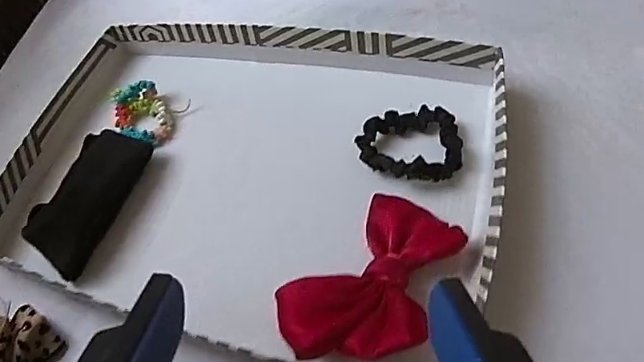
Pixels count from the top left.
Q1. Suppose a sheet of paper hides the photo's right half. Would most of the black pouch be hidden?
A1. No

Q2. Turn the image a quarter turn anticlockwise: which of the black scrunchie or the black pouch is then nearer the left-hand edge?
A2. The black scrunchie

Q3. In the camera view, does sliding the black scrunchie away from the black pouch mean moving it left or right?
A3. Right

